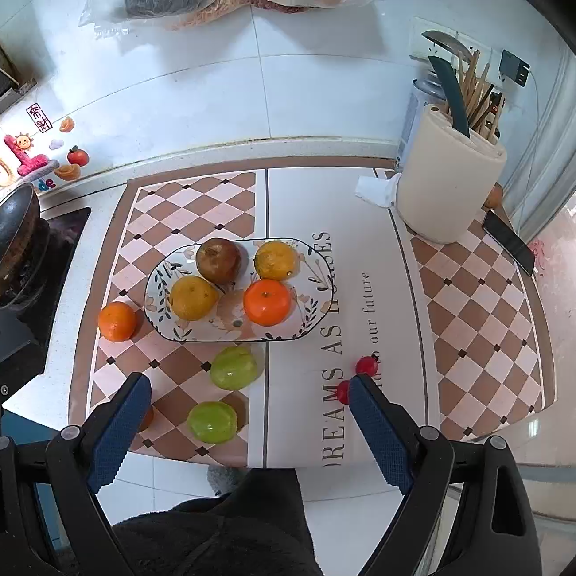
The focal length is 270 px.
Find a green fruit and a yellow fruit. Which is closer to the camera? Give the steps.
Green fruit: pixel (212, 422), depth ≈ 29.9 cm
Yellow fruit: pixel (276, 258), depth ≈ 36.0 cm
Depths: 29.9 < 36.0
Closer: green fruit
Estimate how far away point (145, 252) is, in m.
0.475
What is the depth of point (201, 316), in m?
0.360
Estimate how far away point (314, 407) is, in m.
0.332
